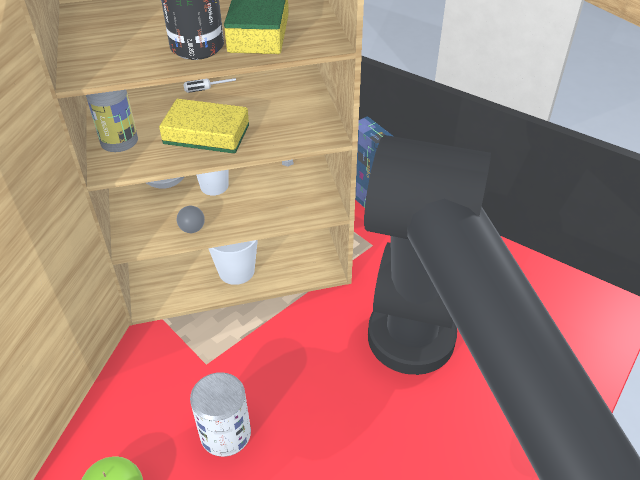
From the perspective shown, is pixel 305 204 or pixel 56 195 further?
pixel 305 204

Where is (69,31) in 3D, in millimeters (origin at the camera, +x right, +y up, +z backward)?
(-334, 278, -913)

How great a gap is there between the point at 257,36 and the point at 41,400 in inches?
22.20

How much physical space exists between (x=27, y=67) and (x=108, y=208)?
36.4 centimetres

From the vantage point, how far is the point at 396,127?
1.526 m

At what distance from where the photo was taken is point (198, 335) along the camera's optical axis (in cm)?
112.4

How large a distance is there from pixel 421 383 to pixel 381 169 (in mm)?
469

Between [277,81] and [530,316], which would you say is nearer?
[530,316]

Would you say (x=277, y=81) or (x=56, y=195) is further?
(x=277, y=81)

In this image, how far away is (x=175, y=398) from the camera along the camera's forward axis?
1.043 m

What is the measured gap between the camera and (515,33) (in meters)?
2.635

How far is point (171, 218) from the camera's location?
1.091 m

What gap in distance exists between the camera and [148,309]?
3.780ft

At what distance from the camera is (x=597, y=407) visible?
0.581 meters

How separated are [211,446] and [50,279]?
317 mm

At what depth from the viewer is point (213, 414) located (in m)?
0.901

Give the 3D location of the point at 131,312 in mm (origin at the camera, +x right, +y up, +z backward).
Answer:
(-316, -122, -1148)
